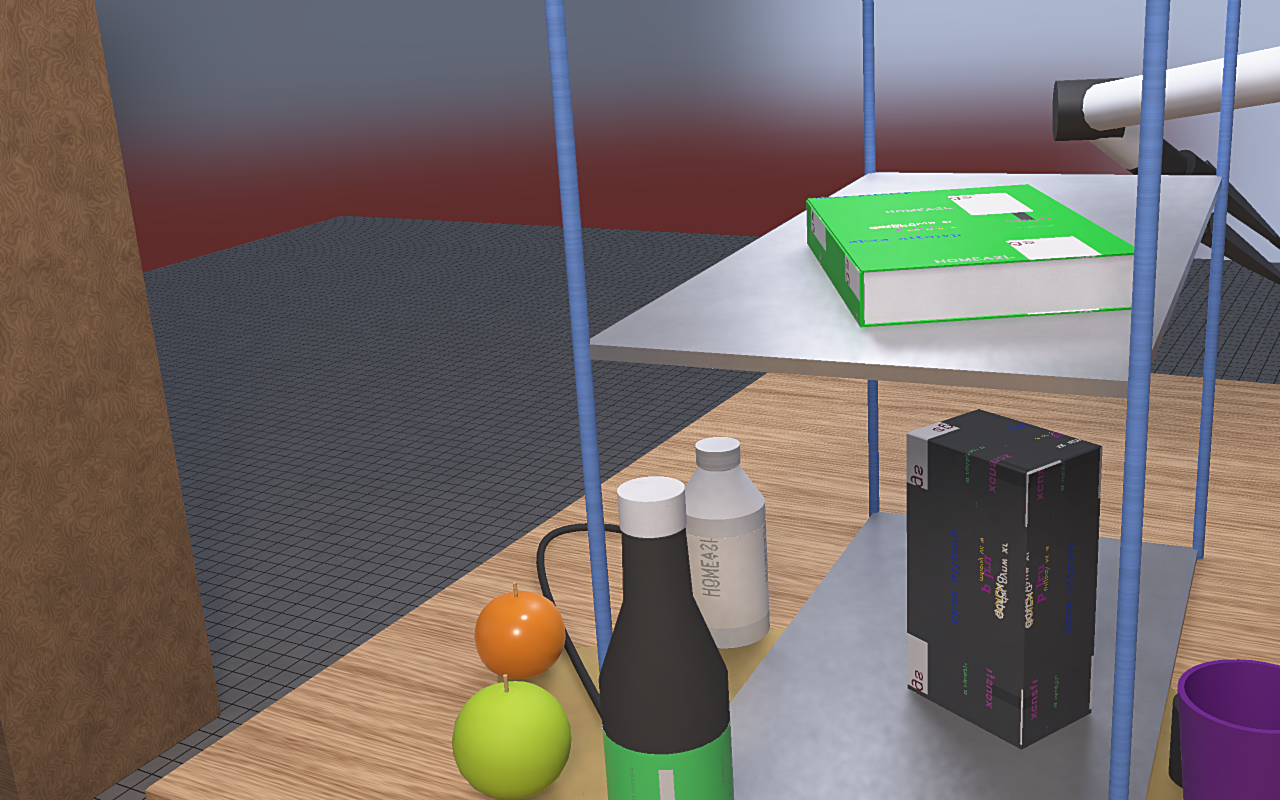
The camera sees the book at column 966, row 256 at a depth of 655 millimetres.
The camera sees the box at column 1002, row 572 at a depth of 782 millimetres.
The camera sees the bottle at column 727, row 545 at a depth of 930 millimetres.
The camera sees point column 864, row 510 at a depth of 1170 millimetres.
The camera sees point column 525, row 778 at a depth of 773 millimetres.
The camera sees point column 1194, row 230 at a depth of 799 millimetres.
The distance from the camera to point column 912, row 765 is 795 millimetres.
